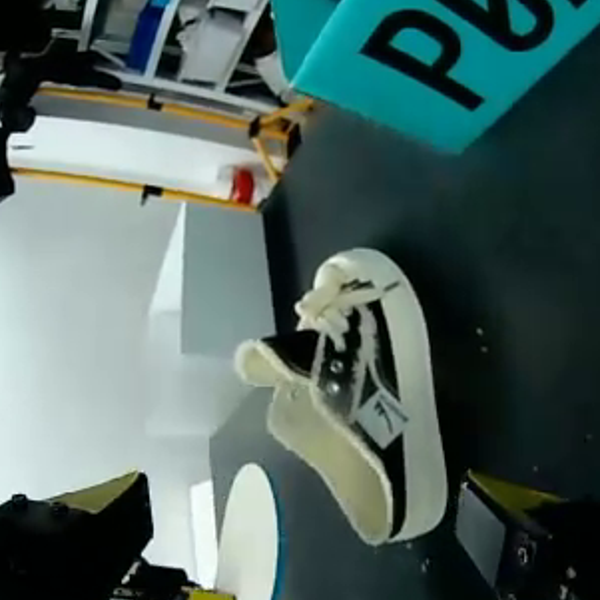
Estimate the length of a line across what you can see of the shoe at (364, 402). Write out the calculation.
Physical span: about 13.4 cm
Opposite edges: (287, 445), (432, 366)
Span in the image = sqrt((432 - 287)^2 + (445 - 366)^2) = 165 px
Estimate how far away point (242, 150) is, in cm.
227.7
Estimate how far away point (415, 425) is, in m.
0.30
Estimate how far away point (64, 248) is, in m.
1.81
